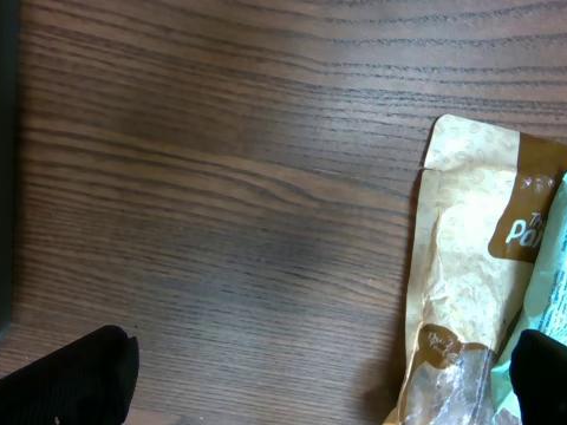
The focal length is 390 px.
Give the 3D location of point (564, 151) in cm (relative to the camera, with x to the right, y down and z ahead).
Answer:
(14.2, -3.1, 18.2)

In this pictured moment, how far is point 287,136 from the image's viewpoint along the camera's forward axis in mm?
187

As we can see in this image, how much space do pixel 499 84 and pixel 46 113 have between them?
215 mm

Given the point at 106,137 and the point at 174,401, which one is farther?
the point at 174,401

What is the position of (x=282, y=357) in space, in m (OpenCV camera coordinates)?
(0.000, 0.084, 0.223)

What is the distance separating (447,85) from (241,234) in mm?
125

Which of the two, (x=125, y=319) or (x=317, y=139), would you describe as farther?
(x=125, y=319)

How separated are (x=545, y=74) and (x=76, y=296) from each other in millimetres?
266

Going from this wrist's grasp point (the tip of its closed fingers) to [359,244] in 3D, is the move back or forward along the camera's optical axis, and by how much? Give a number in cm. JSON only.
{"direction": "forward", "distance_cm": 10.6}

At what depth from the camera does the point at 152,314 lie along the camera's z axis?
0.712ft

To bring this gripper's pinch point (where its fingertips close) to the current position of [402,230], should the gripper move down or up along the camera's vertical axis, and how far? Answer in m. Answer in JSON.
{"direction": "up", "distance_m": 0.024}

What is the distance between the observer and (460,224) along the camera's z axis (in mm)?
182

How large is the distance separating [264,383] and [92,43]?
0.651 ft

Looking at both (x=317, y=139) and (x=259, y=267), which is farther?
(x=259, y=267)

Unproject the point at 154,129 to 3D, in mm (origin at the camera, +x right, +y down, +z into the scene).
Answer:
(-61, -40, 188)

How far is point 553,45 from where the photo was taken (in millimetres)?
170

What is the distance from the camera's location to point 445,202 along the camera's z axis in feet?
0.61

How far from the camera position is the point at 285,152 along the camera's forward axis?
0.19 metres

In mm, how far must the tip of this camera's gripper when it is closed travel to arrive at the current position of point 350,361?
142

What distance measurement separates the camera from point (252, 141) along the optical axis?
0.19 metres

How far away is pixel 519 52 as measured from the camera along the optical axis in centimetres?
17.2

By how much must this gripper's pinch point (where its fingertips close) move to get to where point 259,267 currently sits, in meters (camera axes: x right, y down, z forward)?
(-0.019, -0.005, 0.112)

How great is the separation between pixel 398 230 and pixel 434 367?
2.84 inches

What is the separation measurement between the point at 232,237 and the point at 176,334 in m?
0.07

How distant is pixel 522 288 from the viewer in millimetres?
189
